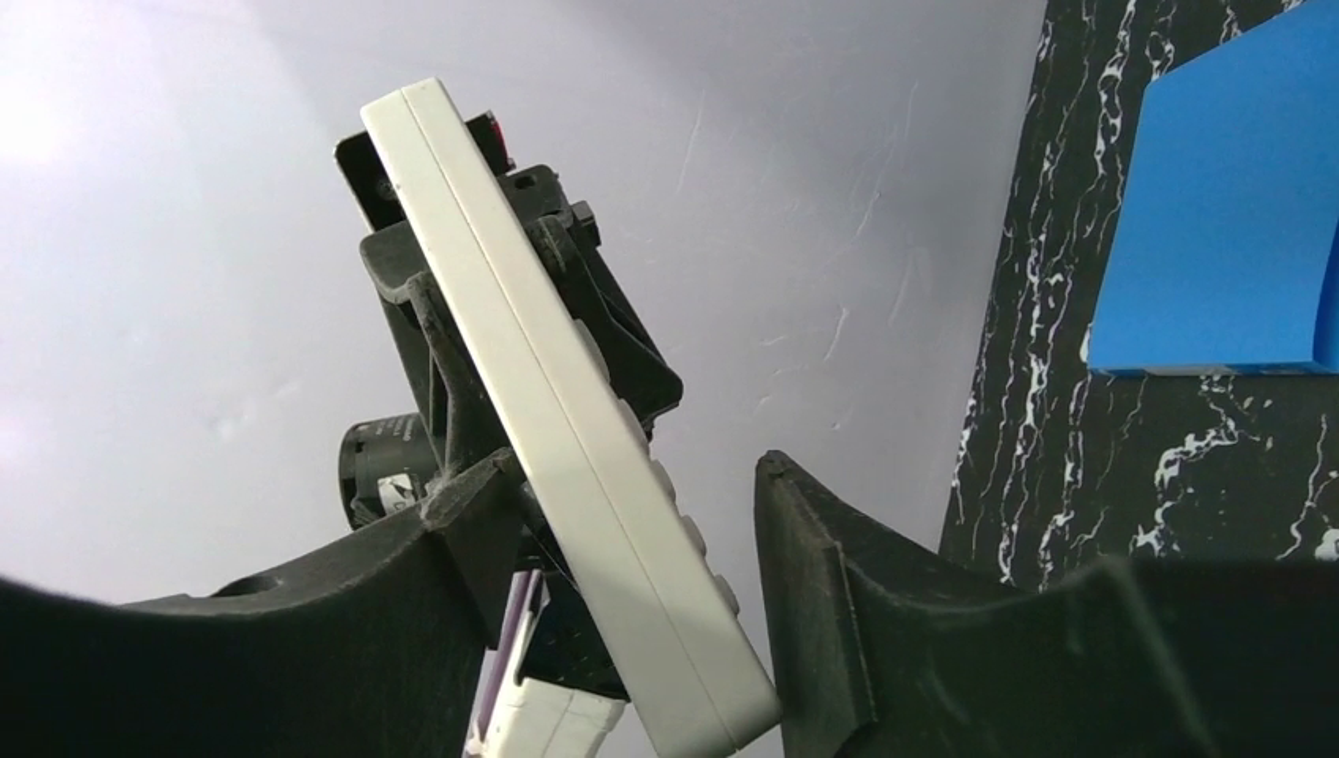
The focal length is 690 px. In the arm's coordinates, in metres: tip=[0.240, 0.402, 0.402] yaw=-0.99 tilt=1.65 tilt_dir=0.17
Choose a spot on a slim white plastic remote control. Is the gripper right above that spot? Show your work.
Slim white plastic remote control: at (662, 607)
Where the gripper would land: right of the image
Offset right in the image ≈ 0.008 m (measured in the arm's xy plane; from this camera angle, the point appears left of the landing spot)
Offset up in the image ≈ -0.051 m
Image right, in the arm's axes = (cos(yaw), sin(yaw)) = (cos(-0.99), sin(-0.99)) = (0.549, -0.836)
Image up, in the arm's axes = (-sin(yaw), cos(yaw)) = (0.836, 0.549)
Move = offset right * image right + offset up * image up = 0.008 * (0.549, -0.836) + (-0.051) * (0.836, 0.549) = (-0.038, -0.035) m
Goal = tip + move = (0.240, 0.402) + (-0.038, -0.035) = (0.202, 0.367) m
Distance to move = sqrt((-0.038)^2 + (-0.035)^2) = 0.052 m
Lined up (within 0.02 m)? 0.052 >= 0.02, so no
